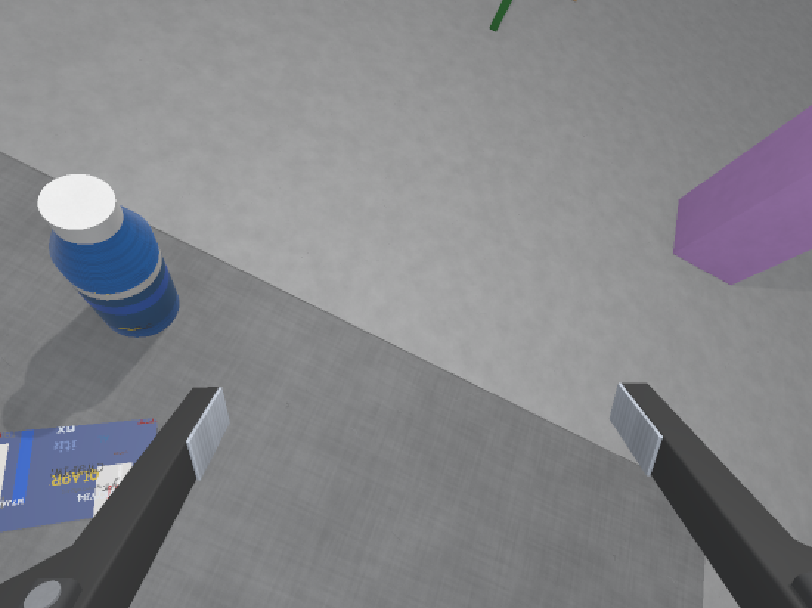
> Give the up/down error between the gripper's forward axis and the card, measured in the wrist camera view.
12.3cm down
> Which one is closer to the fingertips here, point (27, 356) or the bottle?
The bottle
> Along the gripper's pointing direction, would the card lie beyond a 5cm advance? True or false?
True
